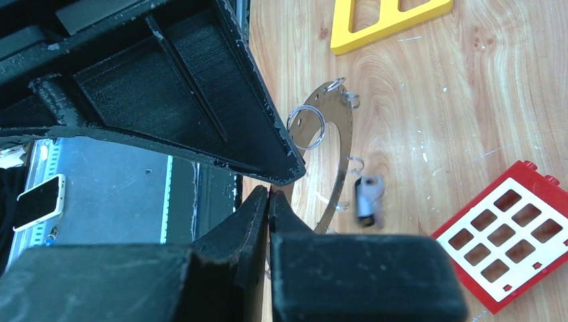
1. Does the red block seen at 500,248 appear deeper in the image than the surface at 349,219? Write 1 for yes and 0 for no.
0
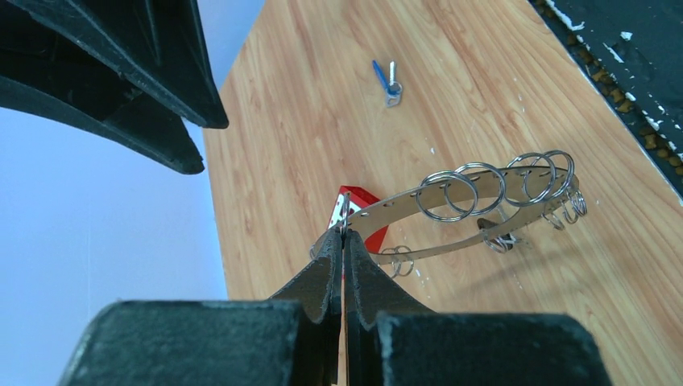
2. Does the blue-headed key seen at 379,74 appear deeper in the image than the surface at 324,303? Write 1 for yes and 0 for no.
1
